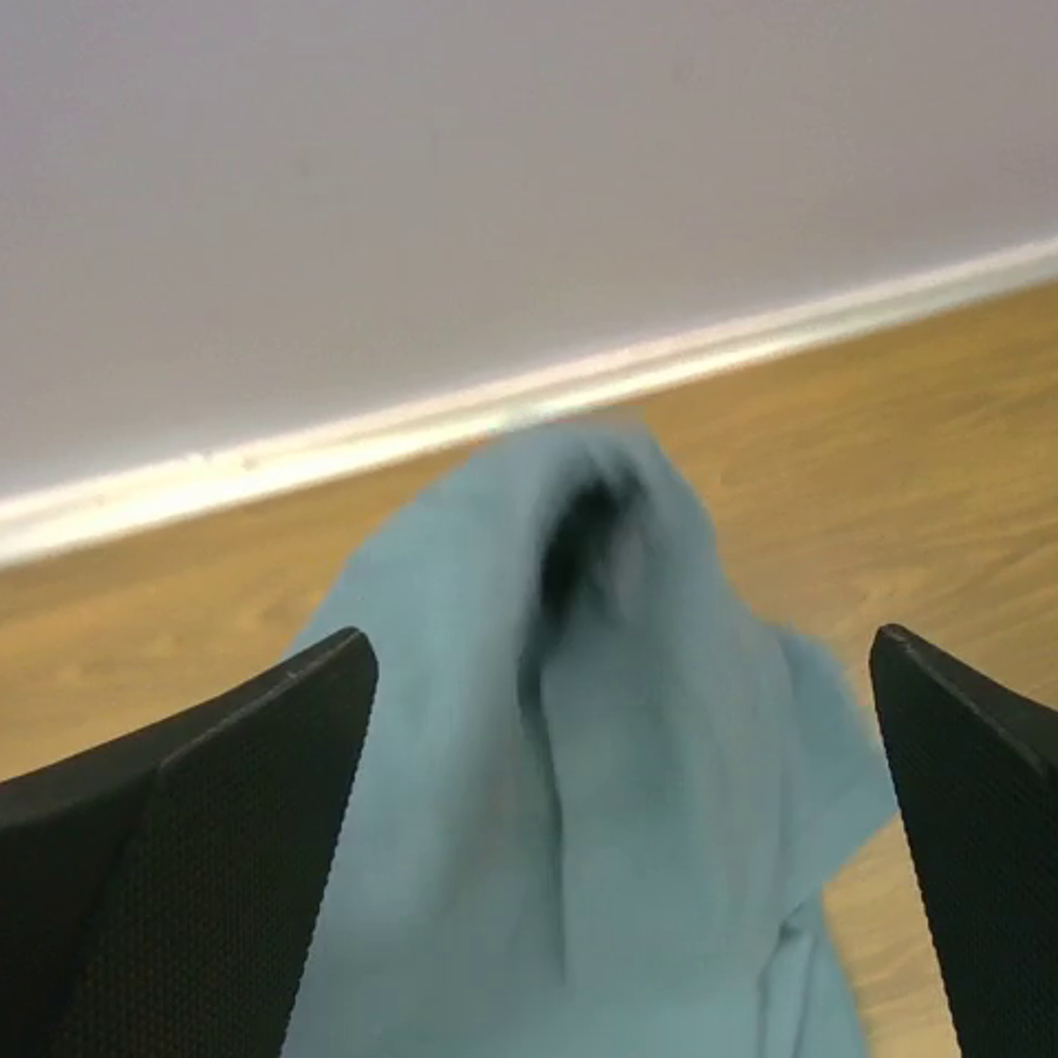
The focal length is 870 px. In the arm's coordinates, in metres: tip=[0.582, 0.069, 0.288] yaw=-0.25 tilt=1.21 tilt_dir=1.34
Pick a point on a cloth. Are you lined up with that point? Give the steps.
Cloth: at (613, 792)
Where the gripper would land if lowered vertically: (672, 765)
Gap right in the picture ~ -0.026 m
Gap up in the picture ~ -0.011 m
Picture right, in the arm's axes = (cos(yaw), sin(yaw)) = (cos(-0.25), sin(-0.25)) = (0.969, -0.247)
Picture up, in the arm's axes = (-sin(yaw), cos(yaw)) = (0.247, 0.969)
Move = gap right * picture right + gap up * picture up = -0.026 * (0.969, -0.247) + (-0.011) * (0.247, 0.969) = (-0.028, -0.004) m
Target = tip + move = (0.582, 0.069) + (-0.028, -0.004) = (0.554, 0.065) m
Length of the move = sqrt((-0.028)**2 + (-0.004)**2) = 0.028 m
Lined up (within 0.02 m)? 0.028 >= 0.02, so no
